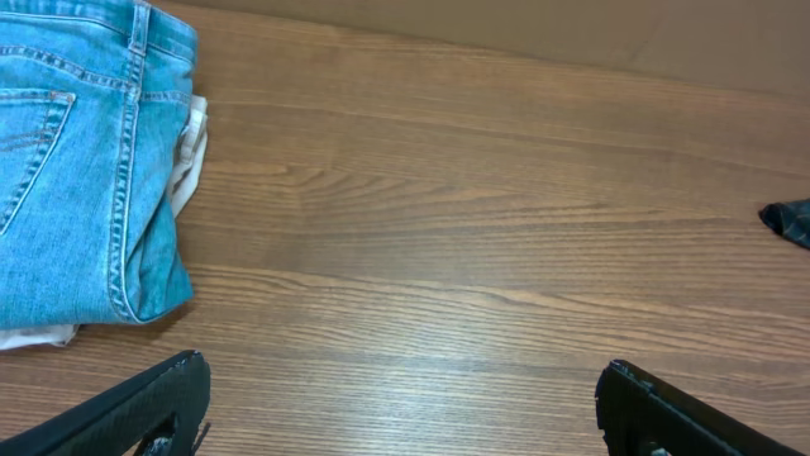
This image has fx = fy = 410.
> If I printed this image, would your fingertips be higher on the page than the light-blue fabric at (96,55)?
No.
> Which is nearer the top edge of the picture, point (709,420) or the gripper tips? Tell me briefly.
The gripper tips are closer to the top edge than point (709,420).
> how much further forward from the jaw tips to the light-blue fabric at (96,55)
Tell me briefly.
Looks like 30.0 cm.
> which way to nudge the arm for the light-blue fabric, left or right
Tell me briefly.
Left for the light-blue fabric.
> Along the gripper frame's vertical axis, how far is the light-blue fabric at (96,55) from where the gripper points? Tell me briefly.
The gripper should go 5.3 cm up.
